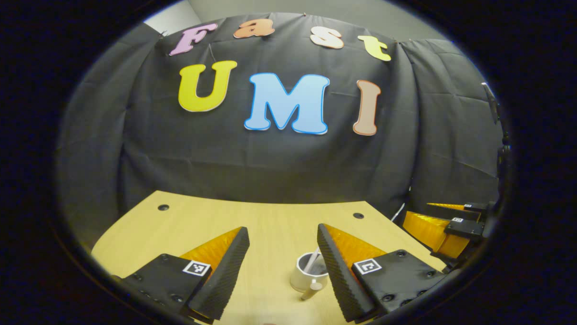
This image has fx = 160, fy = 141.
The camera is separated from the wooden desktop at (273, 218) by 602 mm.
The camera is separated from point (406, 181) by 766 mm.
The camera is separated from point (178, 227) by 402 mm.
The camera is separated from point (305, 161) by 723 mm.
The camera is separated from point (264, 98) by 621 mm.
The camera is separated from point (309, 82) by 624 mm.
